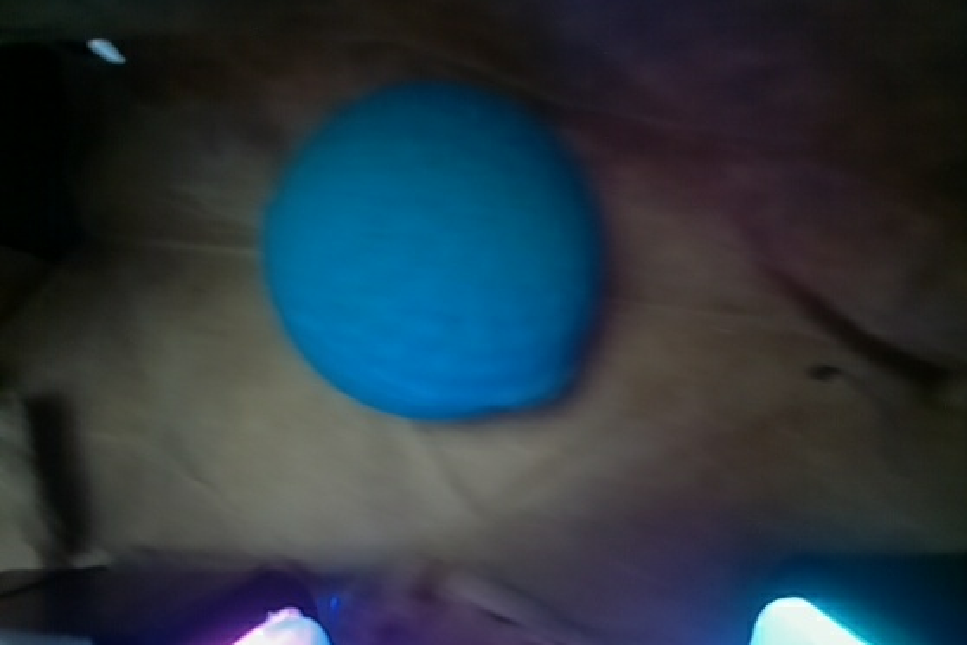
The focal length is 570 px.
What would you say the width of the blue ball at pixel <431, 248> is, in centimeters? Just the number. 4.0
